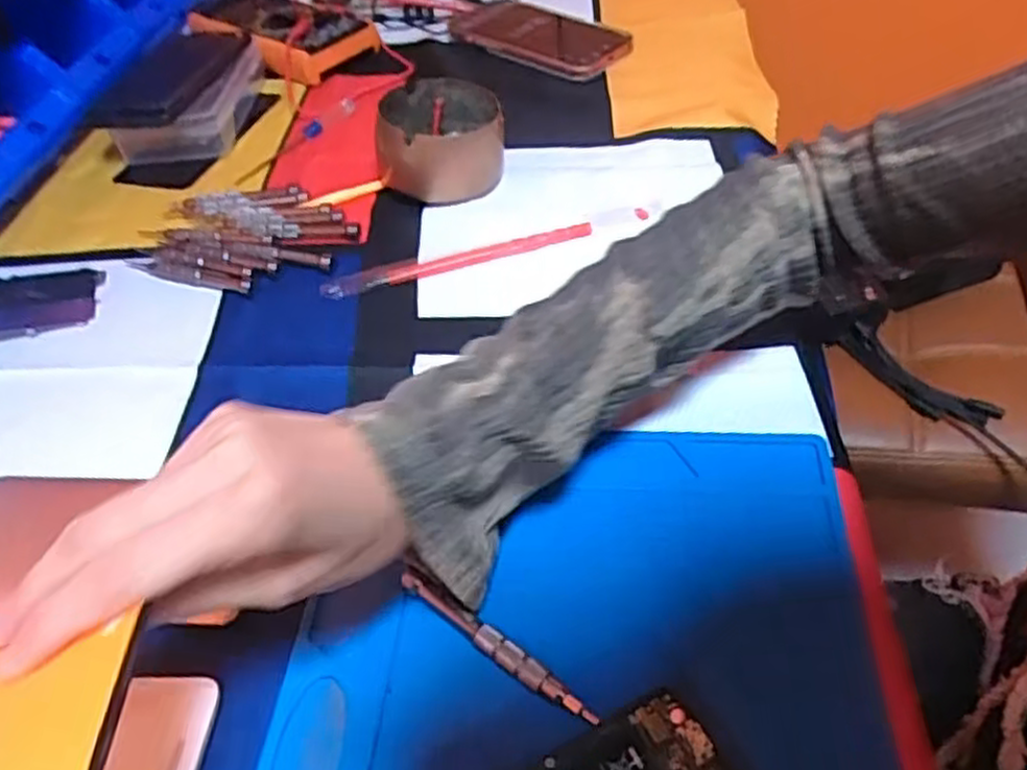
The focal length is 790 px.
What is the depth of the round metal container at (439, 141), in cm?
54.5
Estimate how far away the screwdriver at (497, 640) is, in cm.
31.1
